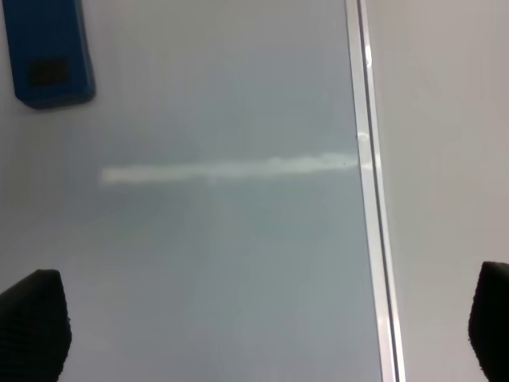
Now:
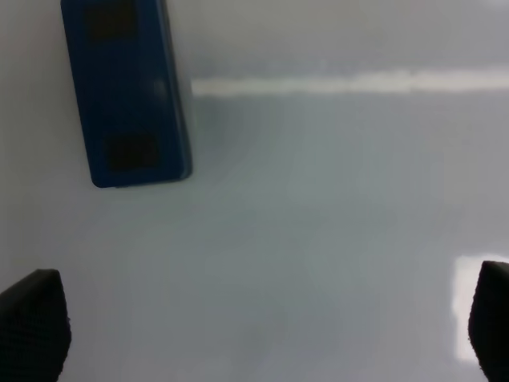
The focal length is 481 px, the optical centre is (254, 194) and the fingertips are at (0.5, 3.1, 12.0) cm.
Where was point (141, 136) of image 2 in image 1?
[56, 62]
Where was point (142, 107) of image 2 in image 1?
[58, 42]
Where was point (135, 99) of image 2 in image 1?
[54, 36]
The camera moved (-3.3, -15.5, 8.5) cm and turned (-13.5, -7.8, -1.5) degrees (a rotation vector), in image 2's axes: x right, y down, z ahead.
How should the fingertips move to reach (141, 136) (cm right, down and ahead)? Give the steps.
Match in image 1: (56, 62)
Lens distortion: small
With the camera's turn undone = (56, 62) rotated by (13.5, 7.8, 1.5) degrees = (119, -66)
Shift in y = -66 - 136 = -202 px
Pixels from centre = -66 - 194 = -260 px
Depth = (focal length * move down - pixels from centre * move ahead) / shift = (481 * (-15.5) - (-260) * 8.5) / (-202) = (-7455.5 - (-2210)) / (-202) = -5245.5 / (-202) = 26.0 cm
Right of the camera = (x - centre x) * depth / focal length = (141 - 254) * 26.0 / 481 = -6.1 cm
Down from the camera = (y - centre y) * depth / focal length = (136 - 194) * 26.0 / 481 = -3.1 cm
From the fingertips = (right, down, depth) - fingertips = (-6.1, -3.1, 26.0) - (0.5, 3.1, 12.0) = (-6.6, -6.2, 14.0) cm
Between the fingers? no
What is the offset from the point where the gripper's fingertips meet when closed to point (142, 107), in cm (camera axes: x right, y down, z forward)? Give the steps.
Match in image 1: (58, 42)
Lens distortion: small
With the camera's turn undone = (58, 42) rotated by (13.5, 7.8, 1.5) degrees = (120, -89)
Shift in y = -89 - 107 = -196 px
Pixels from centre = -89 - 194 = -283 px
Depth = (focal length * move down - pixels from centre * move ahead) / shift = (481 * (-15.5) - (-283) * 8.5) / (-196) = (-7455.5 - (-2405.5)) / (-196) = -5050 / (-196) = 25.8 cm
Right of the camera = (x - centre x) * depth / focal length = (142 - 254) * 25.8 / 481 = -6.0 cm
Down from the camera = (y - centre y) * depth / focal length = (107 - 194) * 25.8 / 481 = -4.7 cm
From the fingertips = (right, down, depth) - fingertips = (-6.0, -4.7, 25.8) - (0.5, 3.1, 12.0) = (-6.5, -7.8, 13.8) cm
Between the fingers? no
